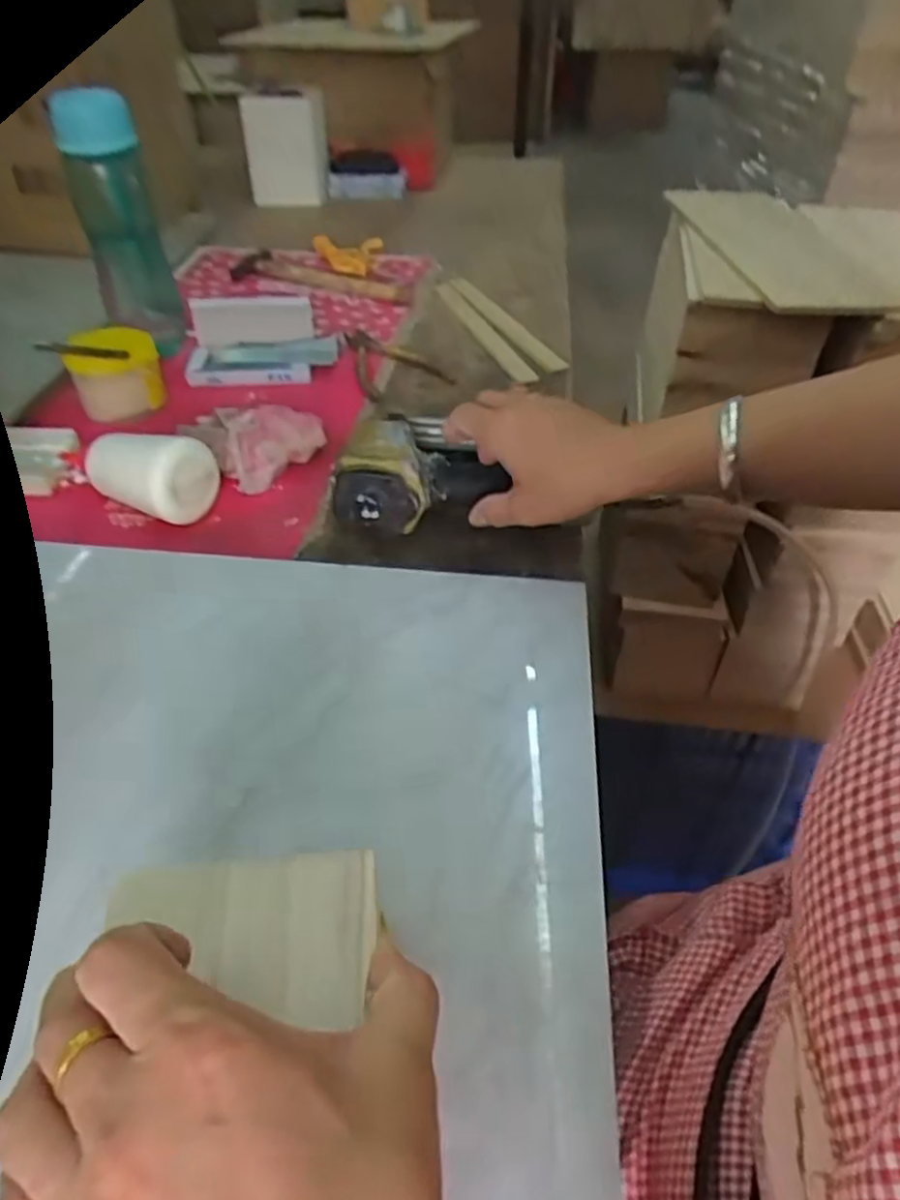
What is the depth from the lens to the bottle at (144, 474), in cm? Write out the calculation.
Edges: (84, 456), (219, 490)
Real span across the view ≈ 10.9 cm
Apparent span = √((219 − 84)² + (490 − 456)²) = 139 px
Focal length ≈ 730 px
Depth = focal length × real span ÷ apparent span = 730 × 10.9 ÷ 139 = 57.2 cm
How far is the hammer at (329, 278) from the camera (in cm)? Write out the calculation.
Edges: (233, 264), (410, 290)
Real span across the view ≈ 23.0 cm
Apparent span = √((410 − 233)² + (290 − 264)²) = 179 px
Depth = focal length × real span ÷ apparent span = 730 × 23.0 ÷ 179 = 93.8 cm
